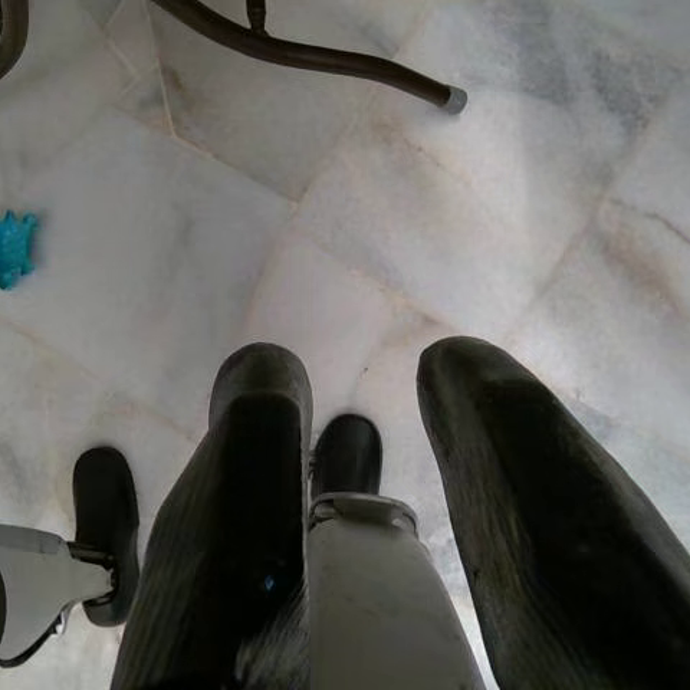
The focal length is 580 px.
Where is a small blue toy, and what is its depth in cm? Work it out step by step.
Location: (7, 246)
Endpoints: (7, 289), (9, 212)
Size in pixels = √((9 − 7)² + (289 − 212)²) = 77 px
Physical size ≈ 9.0 cm
Depth = focal length × physical size ÷ size in pixels = 580 × 9.0 ÷ 77 = 67.8 cm
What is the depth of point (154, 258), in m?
0.666
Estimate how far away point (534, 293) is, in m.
0.627
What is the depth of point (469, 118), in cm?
64.1
